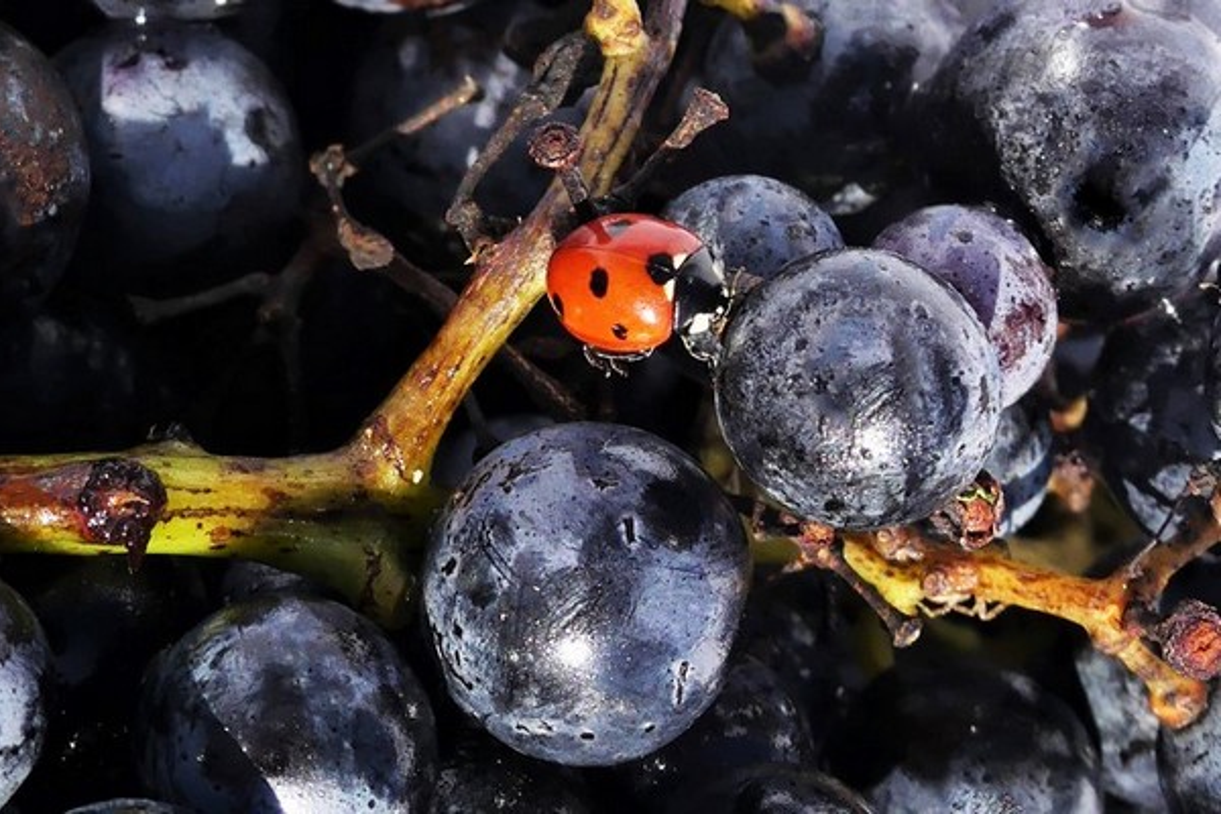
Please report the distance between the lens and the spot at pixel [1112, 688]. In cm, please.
12.0 cm.

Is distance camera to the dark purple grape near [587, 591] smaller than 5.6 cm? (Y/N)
N.

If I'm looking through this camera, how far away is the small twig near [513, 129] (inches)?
4.2 in.

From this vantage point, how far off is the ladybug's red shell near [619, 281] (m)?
0.106 m.

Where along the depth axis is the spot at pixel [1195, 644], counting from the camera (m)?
0.107 m.

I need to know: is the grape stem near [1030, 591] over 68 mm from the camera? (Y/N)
Y.

